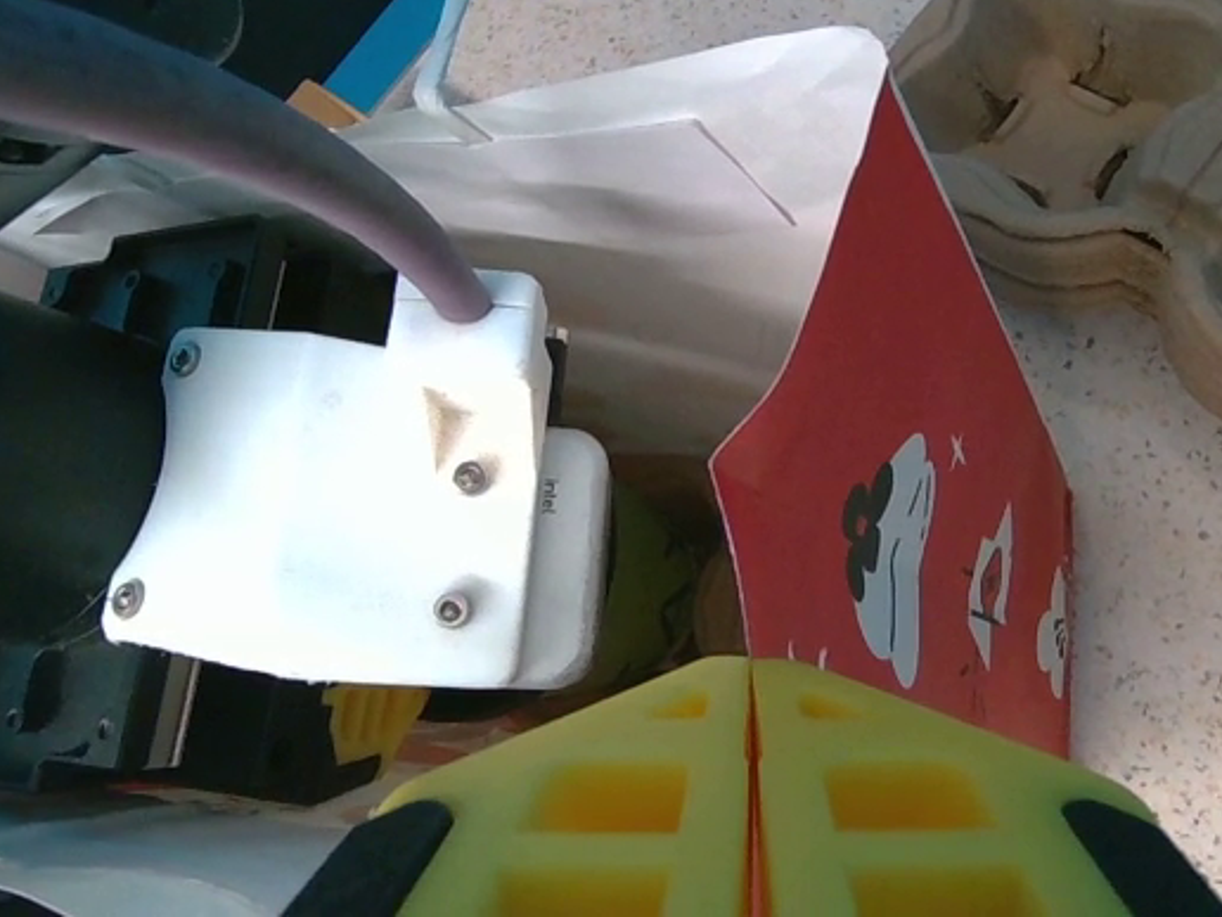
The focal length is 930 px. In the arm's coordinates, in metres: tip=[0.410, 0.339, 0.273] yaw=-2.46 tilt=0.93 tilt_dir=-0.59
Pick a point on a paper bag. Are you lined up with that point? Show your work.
Paper bag: pixel (678, 200)
Going straight down, the gripper lands at: (1028, 741)
Gap right in the image ≈ -0.022 m
Gap up in the image ≈ 0.081 m
Image right, in the arm's axes = (cos(yaw), sin(yaw)) = (cos(-2.46), sin(-2.46)) = (-0.777, -0.630)
Image up, in the arm's axes = (-sin(yaw), cos(yaw)) = (0.630, -0.777)
Move = gap right × image right + gap up × image up = -0.022 × (-0.777, -0.630) + 0.081 × (0.630, -0.777) = (0.068, -0.049) m
Target = tip + move = (0.410, 0.339) + (0.068, -0.049) = (0.478, 0.290) m
Distance to move = √(0.068² + (-0.049)²) = 0.084 m
Lined up (within 0.02 m)? 0.084 ≥ 0.02, so no
